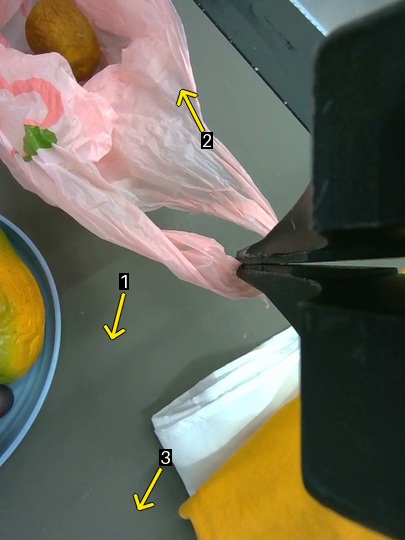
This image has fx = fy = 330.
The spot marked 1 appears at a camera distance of 9.2 in.
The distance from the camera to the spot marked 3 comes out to 7.9 in.
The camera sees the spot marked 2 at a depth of 8.4 in.
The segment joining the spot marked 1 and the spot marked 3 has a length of 4.2 in.
